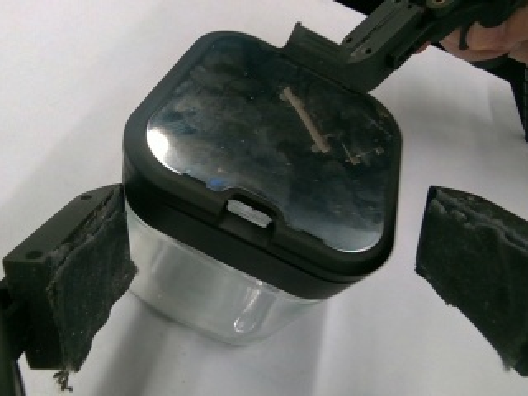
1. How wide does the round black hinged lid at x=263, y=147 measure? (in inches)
2.9 in wide.
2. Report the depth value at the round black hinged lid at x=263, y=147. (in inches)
That's 3.8 in.
